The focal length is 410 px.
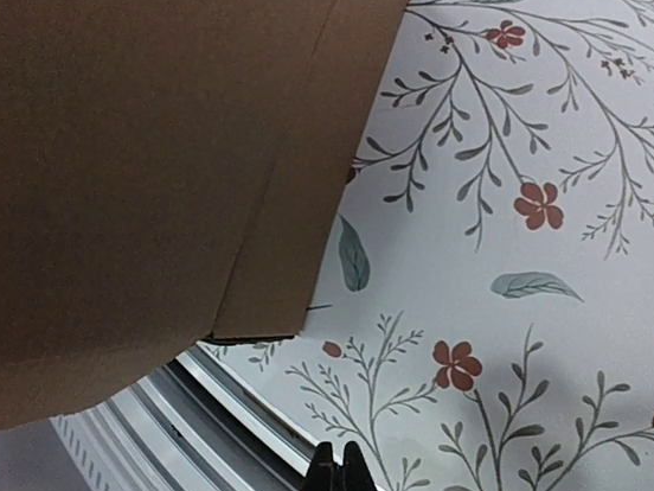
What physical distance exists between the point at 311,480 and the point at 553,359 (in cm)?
9.1

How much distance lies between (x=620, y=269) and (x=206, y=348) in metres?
0.18

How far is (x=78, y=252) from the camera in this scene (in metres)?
0.07

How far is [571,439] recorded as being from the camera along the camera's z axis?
4.26 inches

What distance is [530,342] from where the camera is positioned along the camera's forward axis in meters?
0.12

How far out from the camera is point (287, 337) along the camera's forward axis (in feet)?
0.54

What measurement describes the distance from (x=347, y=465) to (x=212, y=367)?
0.407 feet

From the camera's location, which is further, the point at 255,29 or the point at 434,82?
the point at 434,82

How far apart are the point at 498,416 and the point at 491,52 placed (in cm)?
13.9

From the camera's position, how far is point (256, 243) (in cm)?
12.5

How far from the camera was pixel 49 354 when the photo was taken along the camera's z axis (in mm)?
68

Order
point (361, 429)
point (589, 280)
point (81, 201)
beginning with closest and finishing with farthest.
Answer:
point (81, 201), point (589, 280), point (361, 429)

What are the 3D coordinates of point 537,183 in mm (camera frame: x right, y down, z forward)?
(74, -22, 128)

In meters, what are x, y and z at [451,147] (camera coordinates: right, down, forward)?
(0.047, -0.037, 0.145)

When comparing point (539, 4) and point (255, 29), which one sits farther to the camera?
point (539, 4)

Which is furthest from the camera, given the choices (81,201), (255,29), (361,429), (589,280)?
(361,429)

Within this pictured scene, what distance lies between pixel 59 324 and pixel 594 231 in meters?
0.15

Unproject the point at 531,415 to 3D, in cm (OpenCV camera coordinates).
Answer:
(6.9, 5.8, 11.7)

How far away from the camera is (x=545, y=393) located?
0.12 metres

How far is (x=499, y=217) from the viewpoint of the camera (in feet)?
0.44

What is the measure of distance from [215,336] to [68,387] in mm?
50

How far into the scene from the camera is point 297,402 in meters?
0.16
